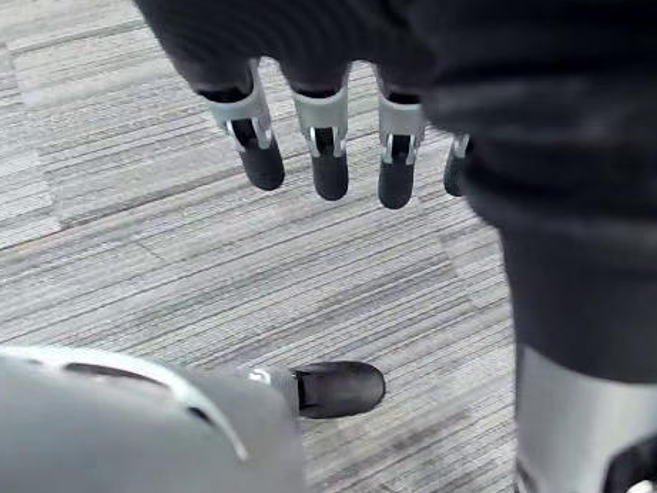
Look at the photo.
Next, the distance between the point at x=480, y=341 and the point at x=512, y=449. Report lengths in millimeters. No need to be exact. 142 millimeters
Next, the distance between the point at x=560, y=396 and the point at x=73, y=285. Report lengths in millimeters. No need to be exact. 639 millimeters
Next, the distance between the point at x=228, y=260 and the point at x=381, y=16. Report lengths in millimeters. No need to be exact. 565 millimeters
